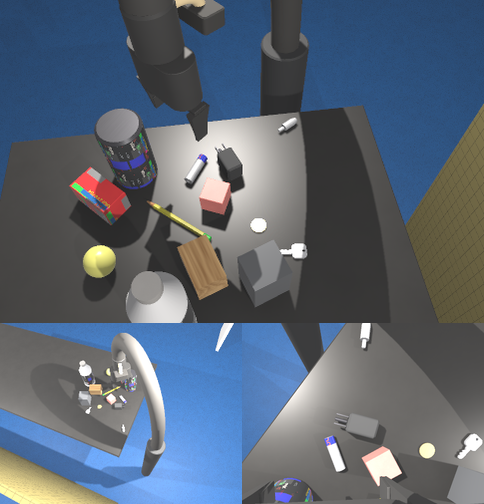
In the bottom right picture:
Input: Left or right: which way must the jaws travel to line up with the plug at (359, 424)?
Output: Right
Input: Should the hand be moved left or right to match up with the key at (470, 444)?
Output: Right
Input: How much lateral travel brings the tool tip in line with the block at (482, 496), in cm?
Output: 18.1cm right
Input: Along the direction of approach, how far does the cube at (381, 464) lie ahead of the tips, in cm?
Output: Approx. 9.5cm
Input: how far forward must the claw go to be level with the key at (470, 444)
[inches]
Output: Approx. 5.1in
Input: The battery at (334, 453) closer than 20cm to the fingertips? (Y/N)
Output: Y
